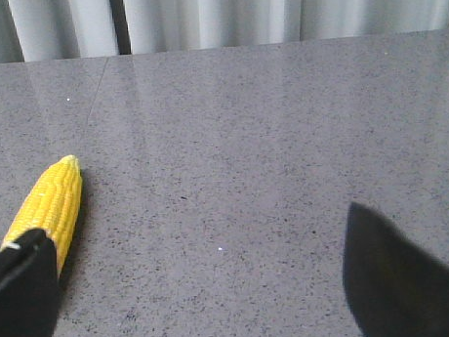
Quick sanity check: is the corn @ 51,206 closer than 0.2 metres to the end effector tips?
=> no
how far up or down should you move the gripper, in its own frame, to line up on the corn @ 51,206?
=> down by 0.132 metres
